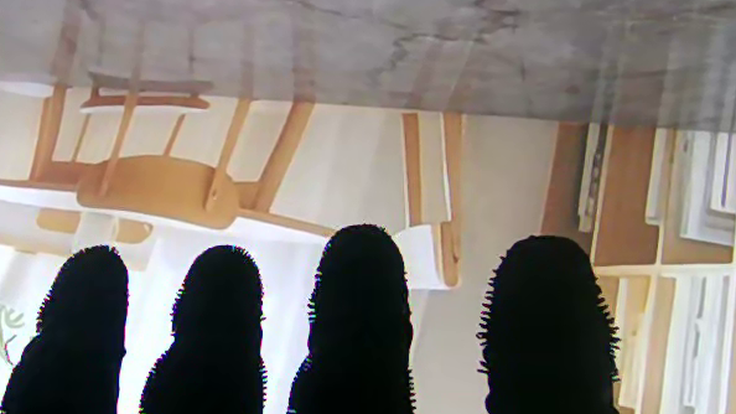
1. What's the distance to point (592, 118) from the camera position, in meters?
0.513 m
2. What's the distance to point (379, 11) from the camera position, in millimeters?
360 mm
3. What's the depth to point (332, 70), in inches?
18.5 in
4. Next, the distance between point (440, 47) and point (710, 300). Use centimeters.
23.3 cm
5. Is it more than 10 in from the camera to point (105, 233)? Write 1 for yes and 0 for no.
1
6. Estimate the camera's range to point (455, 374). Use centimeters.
48.7 cm
